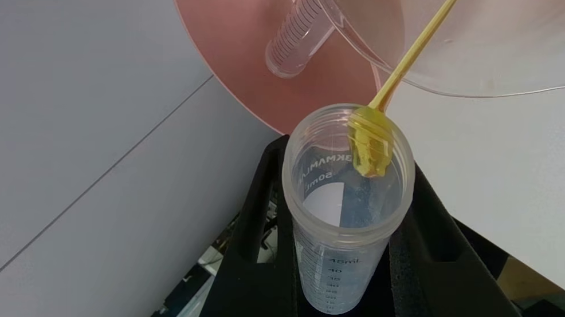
Euclidean distance the emptied graduated tube seen at (298,35) to the surface at (78,278):
38cm
the emptied graduated tube seen at (298,35) depth value:
23cm
true distance the surface at (65,294) to the surface at (24,122):
23cm
distance camera to the surface at (65,294):
42cm
camera-to-surface at (78,278) distance:
43cm
distance from camera to the surface at (24,122):
28cm
